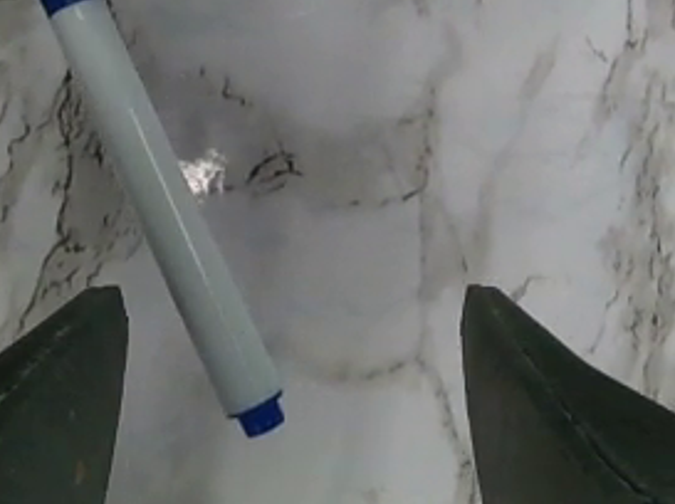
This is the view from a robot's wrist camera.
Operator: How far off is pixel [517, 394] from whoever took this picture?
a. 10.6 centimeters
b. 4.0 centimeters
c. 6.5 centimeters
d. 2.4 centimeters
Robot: a
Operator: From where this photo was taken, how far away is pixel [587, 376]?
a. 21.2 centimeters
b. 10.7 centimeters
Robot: b
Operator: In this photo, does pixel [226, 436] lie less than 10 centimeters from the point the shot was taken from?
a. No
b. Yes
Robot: a
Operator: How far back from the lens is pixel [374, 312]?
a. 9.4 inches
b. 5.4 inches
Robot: a
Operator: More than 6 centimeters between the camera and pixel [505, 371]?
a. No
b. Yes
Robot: b
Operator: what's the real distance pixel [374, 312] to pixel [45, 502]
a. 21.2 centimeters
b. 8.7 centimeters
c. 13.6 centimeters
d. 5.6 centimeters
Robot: c
